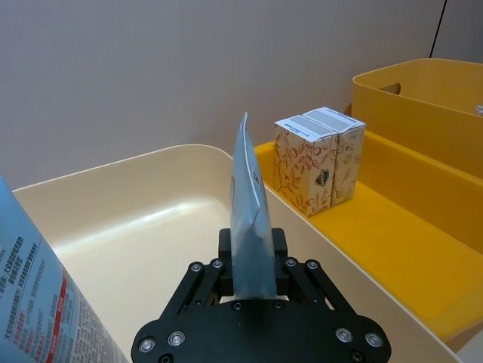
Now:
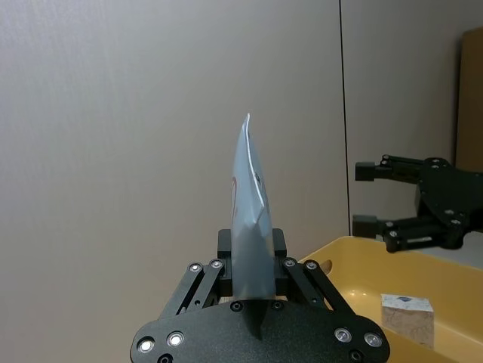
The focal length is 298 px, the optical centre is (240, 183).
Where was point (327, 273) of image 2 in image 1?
[392, 101]
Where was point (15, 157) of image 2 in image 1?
out of view
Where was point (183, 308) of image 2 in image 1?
on the gripper
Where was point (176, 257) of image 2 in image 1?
[224, 15]
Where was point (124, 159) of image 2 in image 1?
out of view
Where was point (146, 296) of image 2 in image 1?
[184, 59]
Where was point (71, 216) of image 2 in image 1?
out of view
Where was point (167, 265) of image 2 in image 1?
[213, 22]
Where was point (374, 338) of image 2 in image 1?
on the gripper
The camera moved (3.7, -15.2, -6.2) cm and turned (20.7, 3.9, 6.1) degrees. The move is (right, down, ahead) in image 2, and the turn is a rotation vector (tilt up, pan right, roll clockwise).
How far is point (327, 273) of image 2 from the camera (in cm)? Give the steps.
In image 1: (392, 101)
Lens distortion: small
With the camera's turn undone = (392, 101) rotated by (-20.7, -3.9, -6.1) degrees = (359, 198)
Parallax in y = 198 - 273 = -75 px
Pixels from centre = 198 - 183 = 15 px
Depth = (focal length · move down - pixels from centre · move ahead) / parallax = (298 · (-15.2) - 15 · (-6.2)) / (-75) = (-4529.6 - (-93)) / (-75) = -4436.6 / (-75) = 59.2 cm
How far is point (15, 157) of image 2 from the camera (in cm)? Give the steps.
In image 1: out of view, so can't triangulate
Estimated depth ≈ 29.0 cm
